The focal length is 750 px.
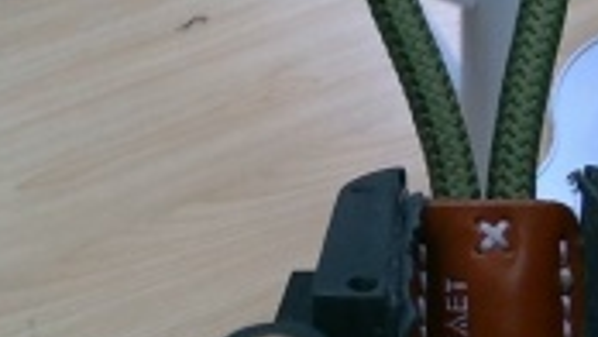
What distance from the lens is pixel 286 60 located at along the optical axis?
42.0 centimetres

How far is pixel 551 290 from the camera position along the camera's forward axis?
0.291ft

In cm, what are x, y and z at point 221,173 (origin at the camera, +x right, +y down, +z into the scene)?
(-3.5, 0.3, 36.2)

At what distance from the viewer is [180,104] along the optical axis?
15.87 inches

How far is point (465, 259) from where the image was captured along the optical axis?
3.53 inches

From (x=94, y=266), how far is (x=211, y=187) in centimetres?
6.1

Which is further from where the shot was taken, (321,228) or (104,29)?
(104,29)

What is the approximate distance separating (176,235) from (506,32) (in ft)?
0.603

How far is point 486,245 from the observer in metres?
0.089

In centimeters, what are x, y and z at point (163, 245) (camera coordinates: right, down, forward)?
(-5.7, 3.4, 33.4)

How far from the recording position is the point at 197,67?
424 millimetres

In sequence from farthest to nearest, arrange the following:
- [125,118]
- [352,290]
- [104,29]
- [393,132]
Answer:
[104,29] → [125,118] → [393,132] → [352,290]

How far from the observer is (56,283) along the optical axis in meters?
0.326

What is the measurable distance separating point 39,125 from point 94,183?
58 millimetres

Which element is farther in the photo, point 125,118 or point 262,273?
point 125,118

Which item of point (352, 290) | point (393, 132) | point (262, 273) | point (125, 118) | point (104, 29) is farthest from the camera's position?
point (104, 29)

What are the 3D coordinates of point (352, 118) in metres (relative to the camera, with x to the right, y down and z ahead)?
(0.028, -0.025, 0.379)

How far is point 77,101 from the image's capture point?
0.415 metres

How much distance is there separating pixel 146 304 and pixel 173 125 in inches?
4.31

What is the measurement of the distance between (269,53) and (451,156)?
0.338m

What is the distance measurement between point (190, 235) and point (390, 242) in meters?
0.260

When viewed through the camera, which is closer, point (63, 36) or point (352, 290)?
point (352, 290)

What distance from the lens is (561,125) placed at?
34.0 cm
